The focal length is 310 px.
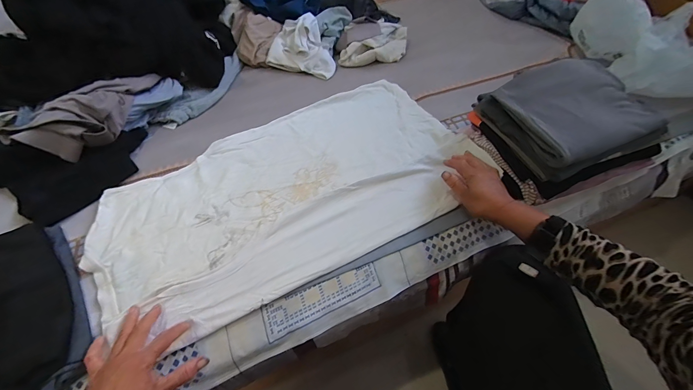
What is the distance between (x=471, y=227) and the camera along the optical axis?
22.74 inches

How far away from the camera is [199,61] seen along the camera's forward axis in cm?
75.2

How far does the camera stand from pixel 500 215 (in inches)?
18.94

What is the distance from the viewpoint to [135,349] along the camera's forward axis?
40.0 cm

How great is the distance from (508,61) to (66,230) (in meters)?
1.204

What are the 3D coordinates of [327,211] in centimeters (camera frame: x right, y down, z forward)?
(-3.4, 3.1, 56.1)

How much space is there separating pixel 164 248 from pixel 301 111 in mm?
419

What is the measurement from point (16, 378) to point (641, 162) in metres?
1.080

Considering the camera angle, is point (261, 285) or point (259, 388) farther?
point (259, 388)

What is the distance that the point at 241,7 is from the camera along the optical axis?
2.866 feet

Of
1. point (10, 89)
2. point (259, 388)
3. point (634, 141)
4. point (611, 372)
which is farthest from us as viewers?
point (259, 388)

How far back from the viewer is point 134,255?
1.699 feet

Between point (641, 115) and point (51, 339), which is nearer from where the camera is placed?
point (51, 339)

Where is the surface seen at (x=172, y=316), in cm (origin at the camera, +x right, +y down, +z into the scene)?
(-26.4, 18.5, 46.8)

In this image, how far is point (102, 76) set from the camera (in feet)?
2.166

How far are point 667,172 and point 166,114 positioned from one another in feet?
3.804

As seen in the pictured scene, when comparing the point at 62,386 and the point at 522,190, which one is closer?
the point at 62,386

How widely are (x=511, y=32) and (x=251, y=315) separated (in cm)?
104.3

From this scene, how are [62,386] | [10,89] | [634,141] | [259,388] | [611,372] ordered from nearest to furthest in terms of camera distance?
[62,386]
[634,141]
[10,89]
[611,372]
[259,388]

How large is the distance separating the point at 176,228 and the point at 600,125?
2.533ft

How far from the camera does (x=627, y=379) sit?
832mm

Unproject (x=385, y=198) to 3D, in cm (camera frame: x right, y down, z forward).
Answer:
(7.3, 0.7, 57.8)

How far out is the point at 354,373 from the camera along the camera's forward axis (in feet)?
3.583
